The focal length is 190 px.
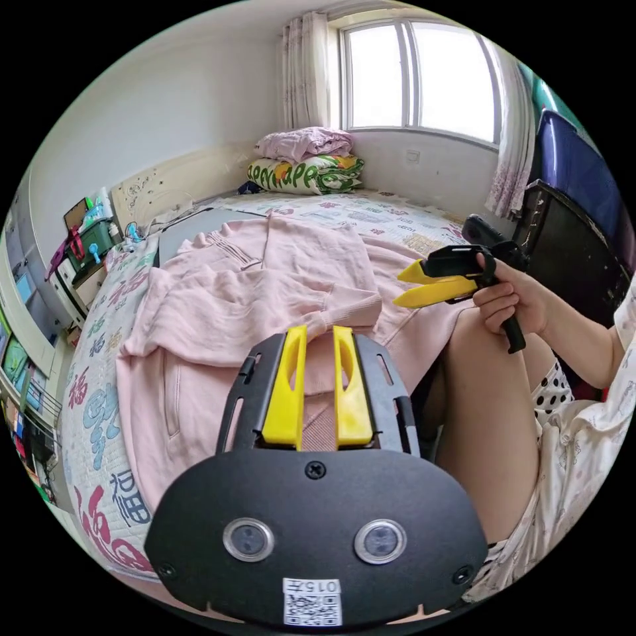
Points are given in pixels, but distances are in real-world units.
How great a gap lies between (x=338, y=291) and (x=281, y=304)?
132 millimetres

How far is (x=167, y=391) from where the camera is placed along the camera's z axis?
264 mm

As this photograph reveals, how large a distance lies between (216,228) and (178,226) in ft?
2.83

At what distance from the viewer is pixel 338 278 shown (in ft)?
1.56

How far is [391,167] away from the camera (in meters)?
1.52

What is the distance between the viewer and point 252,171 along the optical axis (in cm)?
193.7

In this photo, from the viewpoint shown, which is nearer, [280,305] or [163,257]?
[280,305]

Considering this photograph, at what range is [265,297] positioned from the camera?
16.20 inches

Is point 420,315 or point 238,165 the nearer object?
point 420,315

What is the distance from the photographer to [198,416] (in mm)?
237

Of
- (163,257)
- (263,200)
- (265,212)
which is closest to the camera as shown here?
(163,257)

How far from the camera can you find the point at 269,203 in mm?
1416

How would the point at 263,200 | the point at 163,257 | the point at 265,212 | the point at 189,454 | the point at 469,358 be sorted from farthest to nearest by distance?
the point at 263,200 → the point at 265,212 → the point at 163,257 → the point at 469,358 → the point at 189,454

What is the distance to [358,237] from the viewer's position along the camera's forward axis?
2.002ft

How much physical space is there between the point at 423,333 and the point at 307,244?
48.6 centimetres

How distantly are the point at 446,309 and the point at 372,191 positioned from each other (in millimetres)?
2039

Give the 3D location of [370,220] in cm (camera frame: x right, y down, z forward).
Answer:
(28.9, -59.8, 95.0)

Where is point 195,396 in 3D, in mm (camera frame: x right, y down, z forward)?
(-212, 123, 261)

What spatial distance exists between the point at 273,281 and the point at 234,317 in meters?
0.14

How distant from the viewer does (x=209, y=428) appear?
0.746 feet

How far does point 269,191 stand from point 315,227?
2.06 m

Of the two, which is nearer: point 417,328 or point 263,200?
point 417,328

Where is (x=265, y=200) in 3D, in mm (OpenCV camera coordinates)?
(-544, -1239, 1574)
